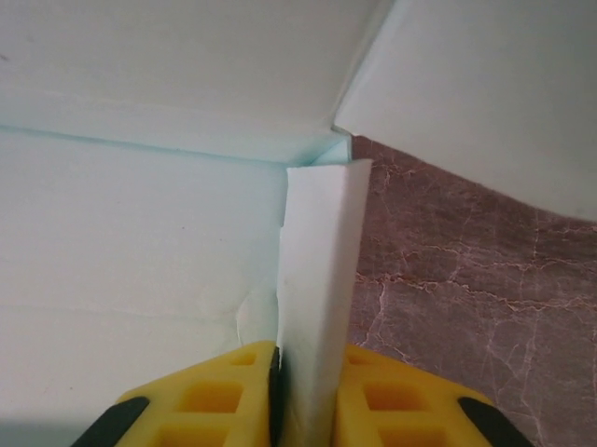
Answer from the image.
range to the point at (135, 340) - 13.9 centimetres
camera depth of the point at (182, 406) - 6.4 centimetres
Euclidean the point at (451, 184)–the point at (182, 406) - 17.1 centimetres
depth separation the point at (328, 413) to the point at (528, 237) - 11.0 centimetres
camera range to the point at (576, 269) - 16.4 centimetres
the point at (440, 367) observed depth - 17.6 centimetres
